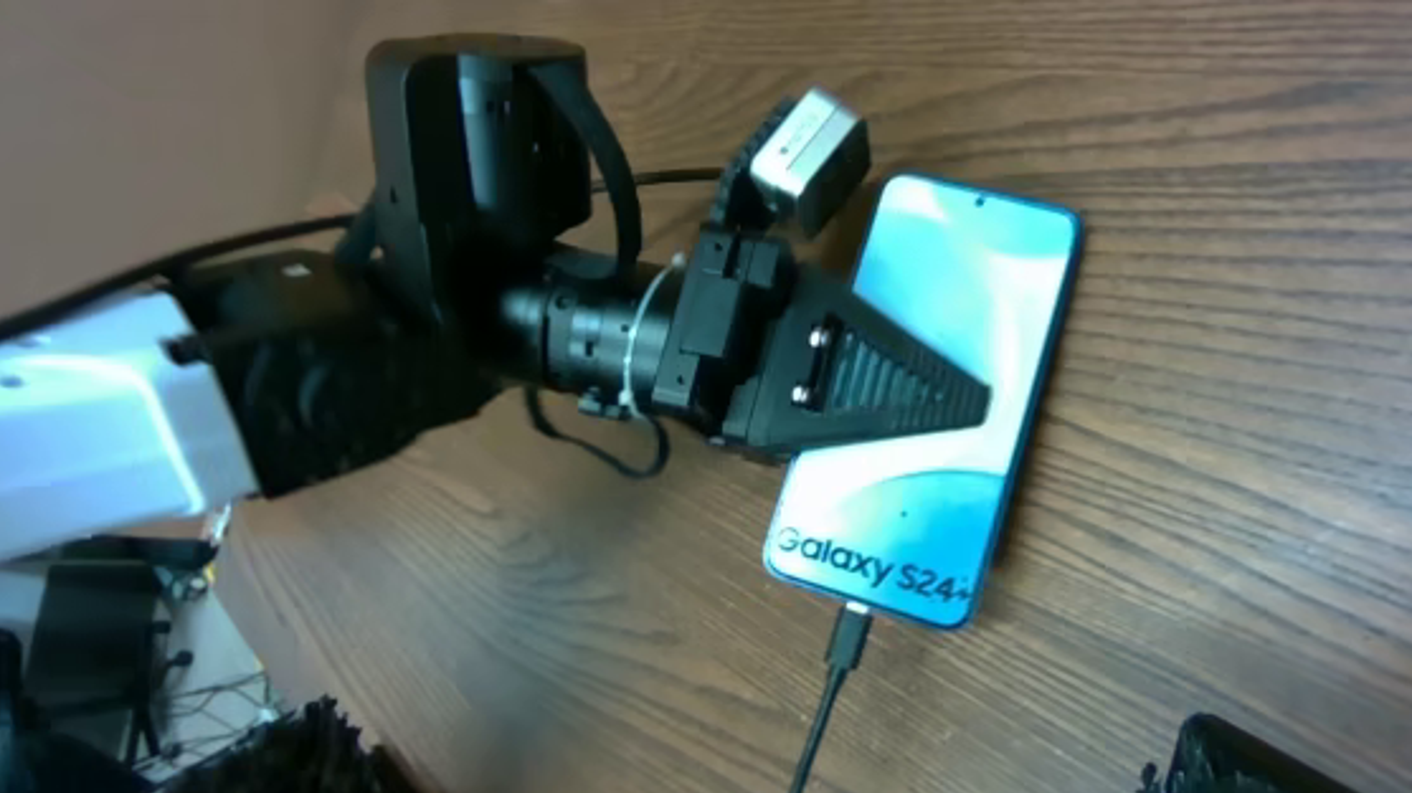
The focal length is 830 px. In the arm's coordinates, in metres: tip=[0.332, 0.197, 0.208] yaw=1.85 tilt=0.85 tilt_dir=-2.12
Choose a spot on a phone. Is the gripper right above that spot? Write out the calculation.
Phone: pixel (891, 510)
Going straight down, the gripper lands at: (1185, 647)
Gap right in the image ≈ -0.083 m
Gap up in the image ≈ 0.046 m
Image right, in the arm's axes = (cos(yaw), sin(yaw)) = (cos(1.85), sin(1.85)) = (-0.276, 0.961)
Image up, in the arm's axes = (-sin(yaw), cos(yaw)) = (-0.961, -0.276)
Move = gap right · image right + gap up · image up = -0.083 · (-0.276, 0.961) + 0.046 · (-0.961, -0.276) = (-0.021, -0.092) m
Target = tip + move = (0.332, 0.197) + (-0.021, -0.092) = (0.311, 0.105) m
Distance to move = √((-0.021)² + (-0.092)²) = 0.094 m
Lined up (within 0.02 m)? 0.094 ≥ 0.02, so no
